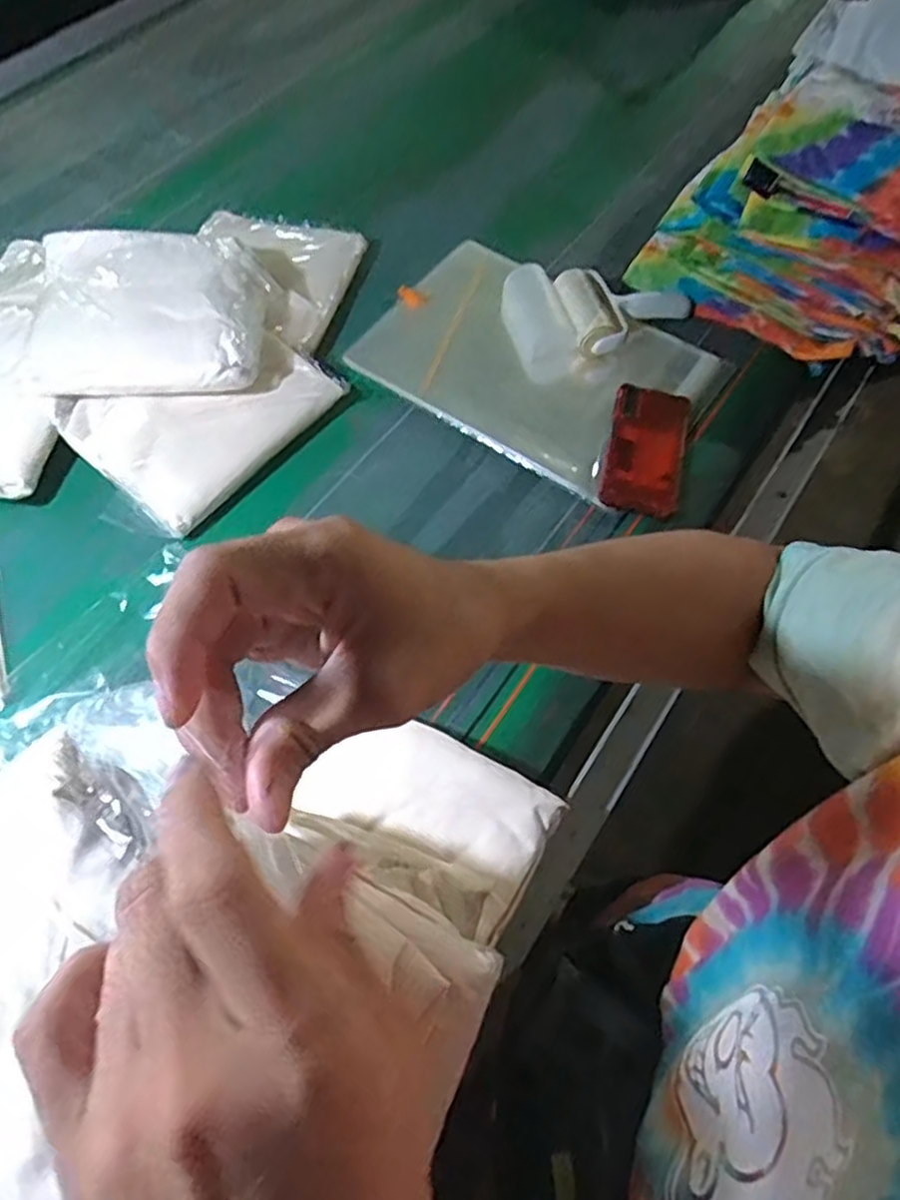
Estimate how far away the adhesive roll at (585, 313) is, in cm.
82.1
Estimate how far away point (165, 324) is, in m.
0.724
